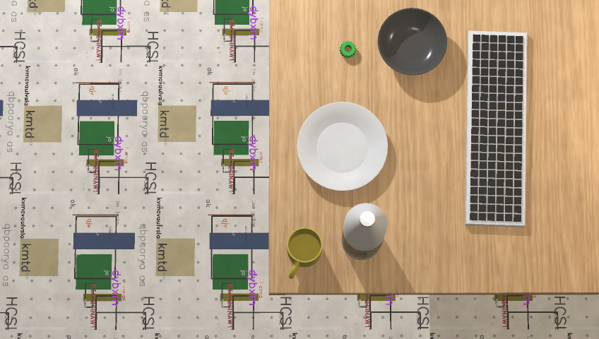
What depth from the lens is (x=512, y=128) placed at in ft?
11.496

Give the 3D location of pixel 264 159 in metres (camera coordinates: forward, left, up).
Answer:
(4.253, 0.093, 0.027)

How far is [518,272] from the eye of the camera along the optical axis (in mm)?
3461

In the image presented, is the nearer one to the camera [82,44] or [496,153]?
[496,153]

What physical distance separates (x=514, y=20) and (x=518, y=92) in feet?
0.555

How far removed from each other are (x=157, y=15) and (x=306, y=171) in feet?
3.361

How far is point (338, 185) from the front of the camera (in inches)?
136.93

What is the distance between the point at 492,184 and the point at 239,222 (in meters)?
0.949

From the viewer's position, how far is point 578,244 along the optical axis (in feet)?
11.392

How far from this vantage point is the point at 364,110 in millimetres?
3505

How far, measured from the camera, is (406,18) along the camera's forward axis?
3.544 meters

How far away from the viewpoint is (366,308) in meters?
4.182

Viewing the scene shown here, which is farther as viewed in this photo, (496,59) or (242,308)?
(242,308)

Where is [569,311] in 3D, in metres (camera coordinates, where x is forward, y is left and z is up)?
(4.180, -0.706, -0.370)

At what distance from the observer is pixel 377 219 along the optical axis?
3.206 meters

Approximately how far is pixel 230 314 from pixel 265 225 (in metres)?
0.251

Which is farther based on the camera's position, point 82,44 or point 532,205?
point 82,44
